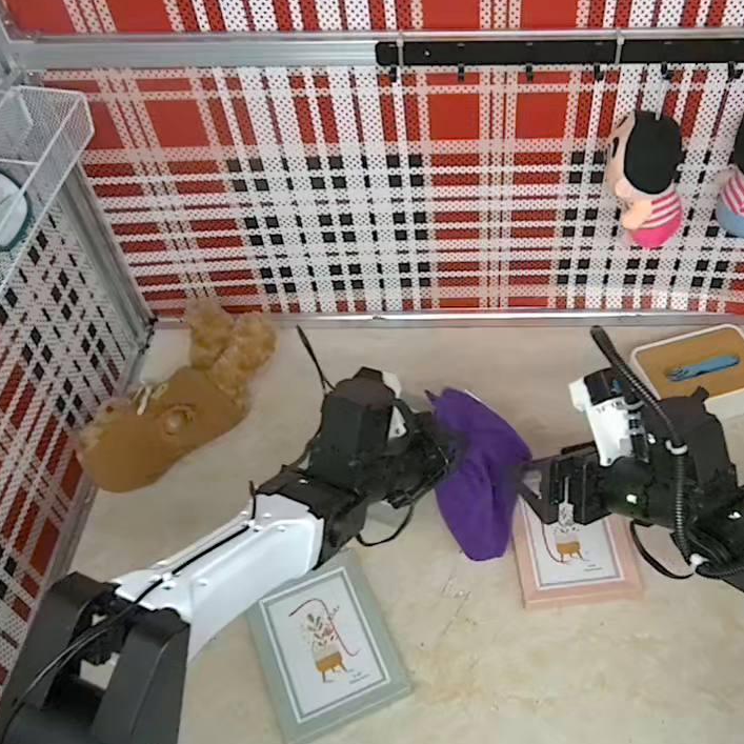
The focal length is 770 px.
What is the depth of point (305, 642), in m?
0.90
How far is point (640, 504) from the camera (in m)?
0.72
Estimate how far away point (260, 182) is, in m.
1.09
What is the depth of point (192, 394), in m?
1.06
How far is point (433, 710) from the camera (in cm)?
85.9
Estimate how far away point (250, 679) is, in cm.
86.9
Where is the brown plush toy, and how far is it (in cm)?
(138, 437), 98.1 cm
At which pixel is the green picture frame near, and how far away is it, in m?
(327, 666), 0.874 m
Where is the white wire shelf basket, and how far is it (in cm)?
(39, 136), 92.1 cm
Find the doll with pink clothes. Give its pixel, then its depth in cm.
(645, 164), 99.3 cm
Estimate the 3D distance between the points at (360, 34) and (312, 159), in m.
0.20
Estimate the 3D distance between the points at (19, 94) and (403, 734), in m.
0.85
